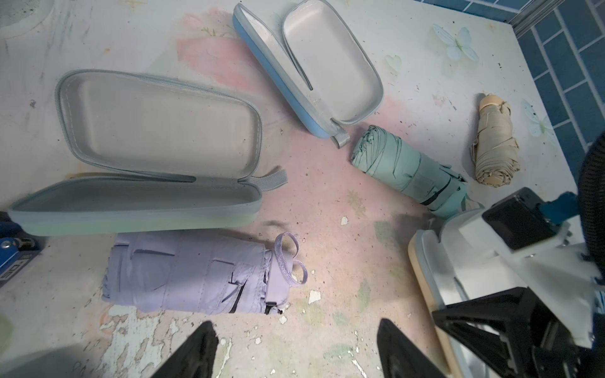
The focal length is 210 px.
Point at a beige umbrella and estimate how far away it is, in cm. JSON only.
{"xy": [494, 147], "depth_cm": 33.8}
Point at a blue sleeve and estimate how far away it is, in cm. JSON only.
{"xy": [327, 65], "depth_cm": 32.1}
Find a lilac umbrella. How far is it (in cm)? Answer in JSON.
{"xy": [190, 272], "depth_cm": 19.0}
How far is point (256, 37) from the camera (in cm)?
24.6
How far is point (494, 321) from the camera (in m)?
0.179
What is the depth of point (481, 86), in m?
0.422
